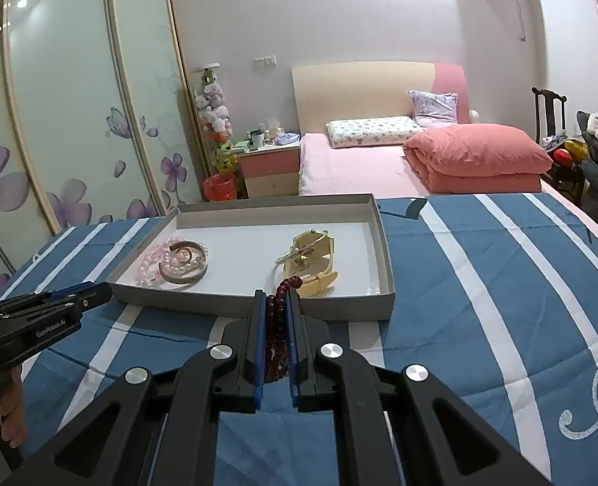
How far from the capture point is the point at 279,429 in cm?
16.9

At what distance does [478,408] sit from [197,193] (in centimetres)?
231.3

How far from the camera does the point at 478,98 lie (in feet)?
6.003

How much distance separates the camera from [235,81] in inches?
76.01

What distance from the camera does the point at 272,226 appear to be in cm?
41.2

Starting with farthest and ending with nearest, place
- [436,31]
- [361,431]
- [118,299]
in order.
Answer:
[436,31] > [118,299] > [361,431]

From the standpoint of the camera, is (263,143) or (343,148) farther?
(263,143)

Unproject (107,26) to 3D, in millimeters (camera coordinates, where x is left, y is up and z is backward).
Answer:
(1068, 1240, -907)

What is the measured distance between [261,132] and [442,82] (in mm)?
1573

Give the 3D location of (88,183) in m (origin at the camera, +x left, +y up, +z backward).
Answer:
(0.990, 0.272, -1.000)

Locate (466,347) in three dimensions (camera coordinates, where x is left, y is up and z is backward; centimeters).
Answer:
(-14.9, -9.3, -19.8)

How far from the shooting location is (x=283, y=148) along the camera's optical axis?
6.202ft

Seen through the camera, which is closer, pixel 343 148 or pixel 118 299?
pixel 118 299

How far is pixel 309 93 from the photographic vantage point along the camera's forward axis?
1.920 m

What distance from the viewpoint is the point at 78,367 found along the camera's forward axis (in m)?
0.206

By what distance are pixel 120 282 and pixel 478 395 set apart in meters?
0.409

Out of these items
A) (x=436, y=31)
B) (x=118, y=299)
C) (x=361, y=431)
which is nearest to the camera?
(x=361, y=431)

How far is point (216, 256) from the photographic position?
14.32 inches

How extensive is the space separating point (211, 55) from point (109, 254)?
2130 mm

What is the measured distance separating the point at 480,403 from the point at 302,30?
2.349 metres

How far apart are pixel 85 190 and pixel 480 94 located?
116.93 inches

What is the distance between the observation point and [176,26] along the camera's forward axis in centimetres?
160.6
